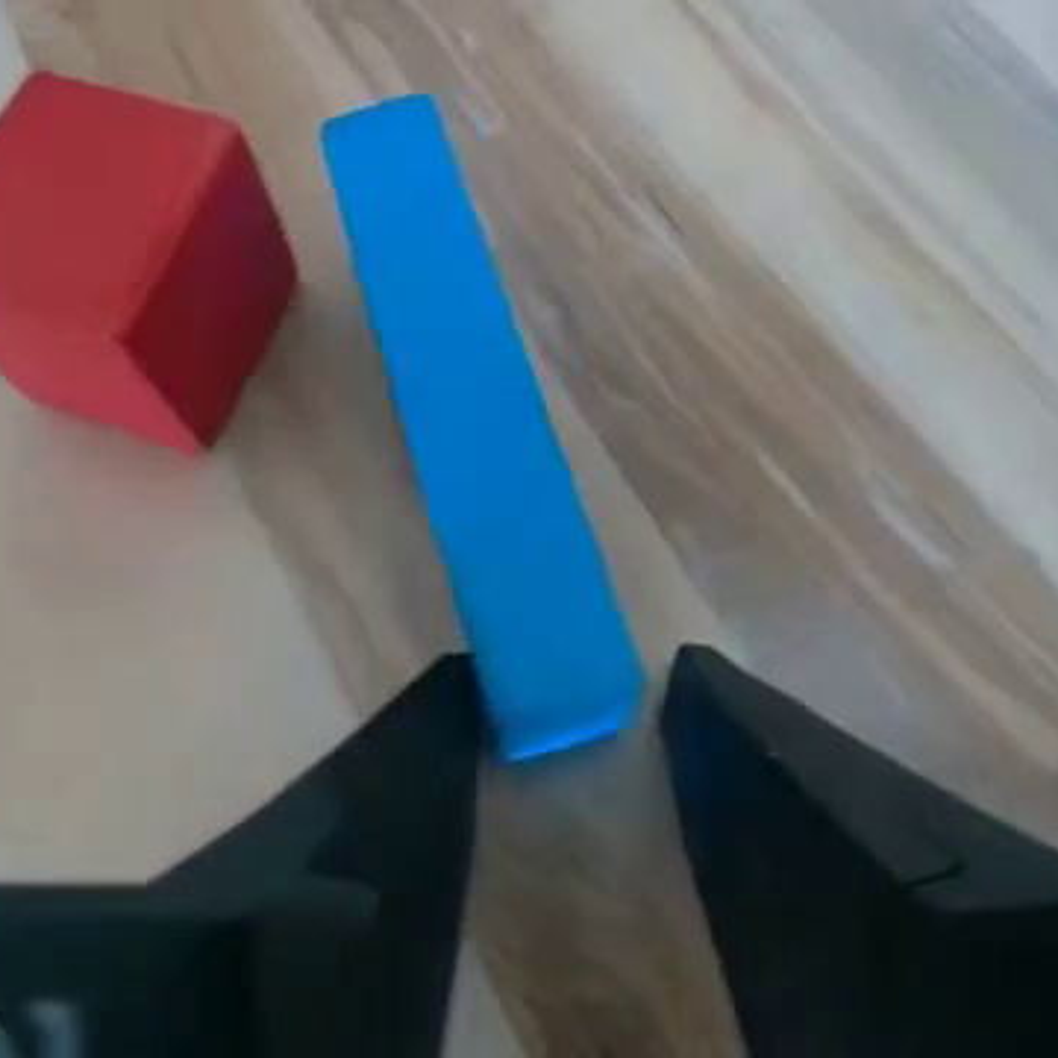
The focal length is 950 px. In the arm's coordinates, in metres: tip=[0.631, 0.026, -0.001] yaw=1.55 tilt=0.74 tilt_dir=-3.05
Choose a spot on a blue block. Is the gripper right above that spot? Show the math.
Blue block: at (474, 530)
Where the gripper would land: (573, 699)
Gap right in the image ≈ -0.008 m
Gap up in the image ≈ 0.009 m
Image right, in the arm's axes = (cos(yaw), sin(yaw)) = (cos(1.55), sin(1.55)) = (0.021, 1.000)
Image up, in the arm's axes = (-sin(yaw), cos(yaw)) = (-1.000, 0.021)
Move = gap right × image right + gap up × image up = -0.008 × (0.021, 1.000) + 0.009 × (-1.000, 0.021) = (-0.009, -0.008) m
Target = tip + move = (0.631, 0.026) + (-0.009, -0.008) = (0.622, 0.018) m
Distance to move = √((-0.009)² + (-0.008)²) = 0.012 m
Lined up (within 0.02 m)? 0.012 < 0.02, so yes
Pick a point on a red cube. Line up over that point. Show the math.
Red cube: at (101, 251)
Where the gripper would land: (573, 699)
Gap right in the image ≈ -0.044 m
Gap up in the image ≈ 0.036 m
Image right, in the arm's axes = (cos(yaw), sin(yaw)) = (cos(1.55), sin(1.55)) = (0.021, 1.000)
Image up, in the arm's axes = (-sin(yaw), cos(yaw)) = (-1.000, 0.021)
Move = gap right × image right + gap up × image up = -0.044 × (0.021, 1.000) + 0.036 × (-1.000, 0.021) = (-0.037, -0.043) m
Target = tip + move = (0.631, 0.026) + (-0.037, -0.043) = (0.594, -0.017) m
Distance to move = √((-0.037)² + (-0.043)²) = 0.057 m
Lined up to begin with (within 0.02 m)? 0.057 ≥ 0.02, so no
